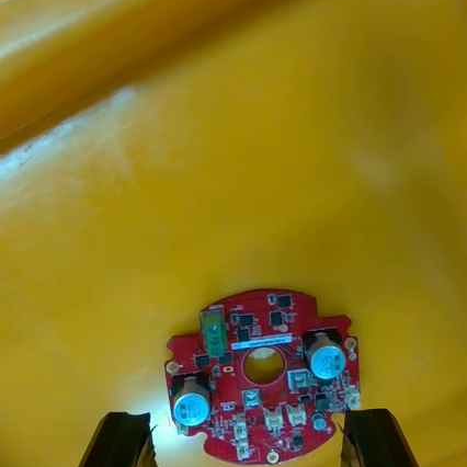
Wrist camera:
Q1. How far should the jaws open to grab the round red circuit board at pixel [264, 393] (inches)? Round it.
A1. 4

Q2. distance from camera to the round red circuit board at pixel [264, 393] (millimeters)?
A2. 205

